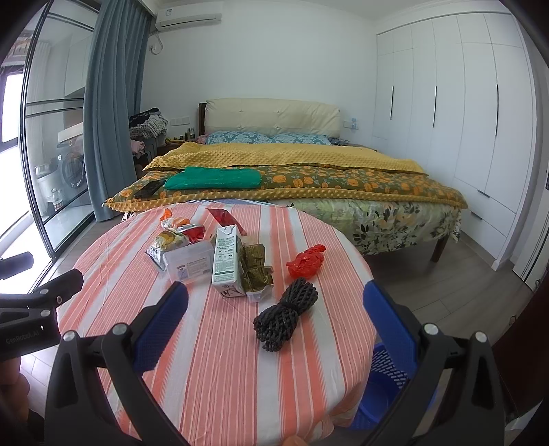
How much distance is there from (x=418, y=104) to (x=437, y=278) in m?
1.946

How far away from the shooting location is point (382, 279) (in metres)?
1.021

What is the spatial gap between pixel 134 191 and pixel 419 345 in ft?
2.772

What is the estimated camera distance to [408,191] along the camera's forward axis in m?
0.824

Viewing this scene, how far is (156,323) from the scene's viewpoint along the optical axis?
7.2 cm

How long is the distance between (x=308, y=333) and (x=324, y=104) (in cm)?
270.2

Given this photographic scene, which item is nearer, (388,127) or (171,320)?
(171,320)

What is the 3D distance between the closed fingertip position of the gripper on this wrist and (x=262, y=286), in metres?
0.199

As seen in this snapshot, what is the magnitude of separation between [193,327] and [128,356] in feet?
0.809

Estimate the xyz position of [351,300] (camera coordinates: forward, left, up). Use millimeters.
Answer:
(328, -131, -126)

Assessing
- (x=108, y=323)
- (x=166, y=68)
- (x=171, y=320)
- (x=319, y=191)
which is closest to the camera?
(x=171, y=320)

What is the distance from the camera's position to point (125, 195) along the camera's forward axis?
24.60 inches

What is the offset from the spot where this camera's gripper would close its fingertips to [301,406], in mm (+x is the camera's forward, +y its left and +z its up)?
(45, -29, -169)

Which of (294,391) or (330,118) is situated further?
(330,118)

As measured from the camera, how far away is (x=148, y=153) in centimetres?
196.6

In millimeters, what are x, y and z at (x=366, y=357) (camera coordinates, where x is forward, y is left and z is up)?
(230, -128, -180)

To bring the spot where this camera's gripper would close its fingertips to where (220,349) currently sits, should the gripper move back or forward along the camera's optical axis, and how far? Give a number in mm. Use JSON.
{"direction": "forward", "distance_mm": 110}

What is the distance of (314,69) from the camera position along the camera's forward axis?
2.145m

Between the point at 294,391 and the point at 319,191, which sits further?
the point at 319,191

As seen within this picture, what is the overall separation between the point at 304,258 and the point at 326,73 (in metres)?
2.819

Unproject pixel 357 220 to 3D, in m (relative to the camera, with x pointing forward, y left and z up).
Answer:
(0.793, -0.329, 0.025)

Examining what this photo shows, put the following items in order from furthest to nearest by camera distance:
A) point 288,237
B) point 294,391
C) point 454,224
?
point 454,224 → point 288,237 → point 294,391

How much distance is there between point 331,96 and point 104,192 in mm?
2809

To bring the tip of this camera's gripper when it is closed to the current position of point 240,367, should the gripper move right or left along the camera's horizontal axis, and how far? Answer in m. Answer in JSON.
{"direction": "left", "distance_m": 0.044}

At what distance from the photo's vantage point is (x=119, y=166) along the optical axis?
4.678 feet

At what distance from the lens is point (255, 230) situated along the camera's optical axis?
518 millimetres

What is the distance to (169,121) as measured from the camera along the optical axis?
2203mm
